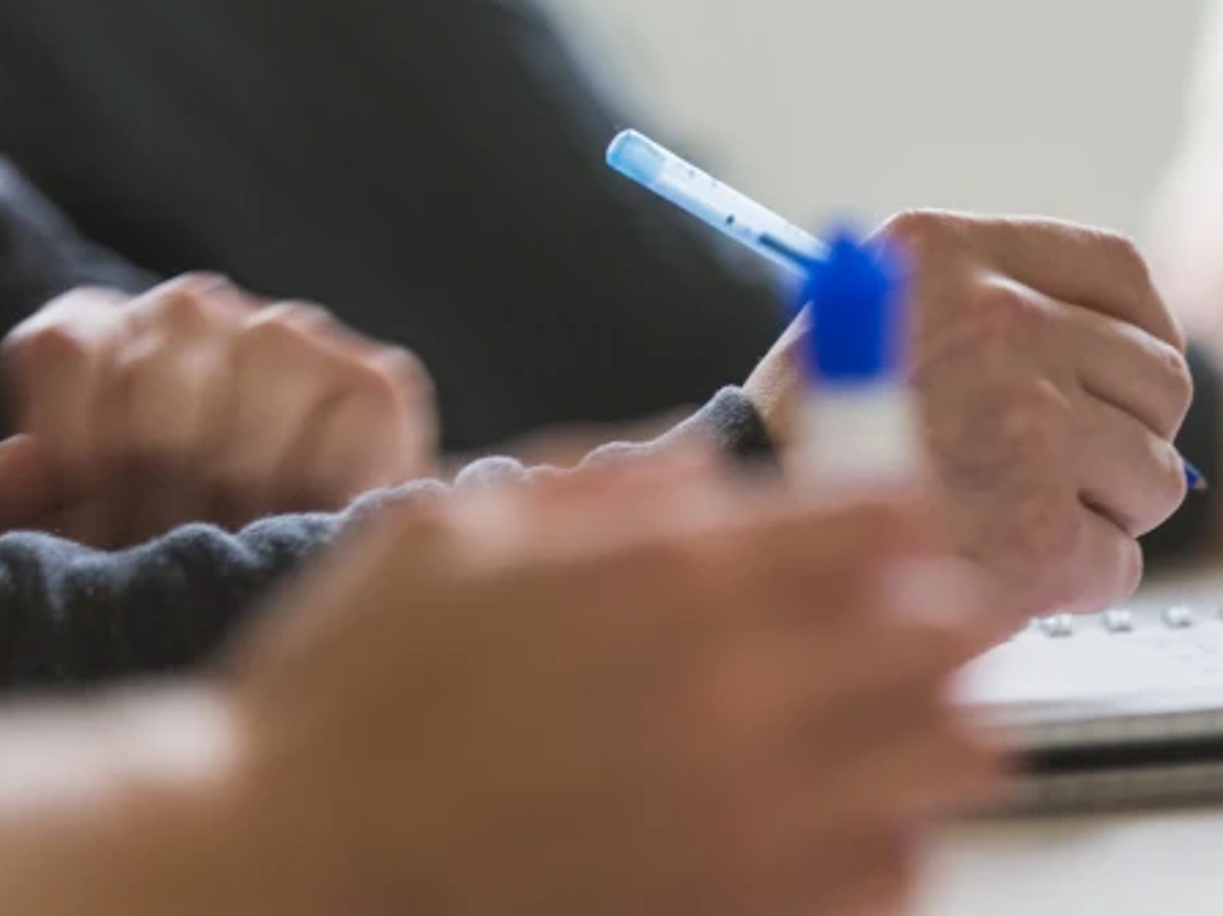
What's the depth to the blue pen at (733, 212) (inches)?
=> approx. 25.7 in
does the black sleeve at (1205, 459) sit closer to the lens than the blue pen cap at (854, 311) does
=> no
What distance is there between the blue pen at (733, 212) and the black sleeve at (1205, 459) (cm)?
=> approx. 47.7 cm
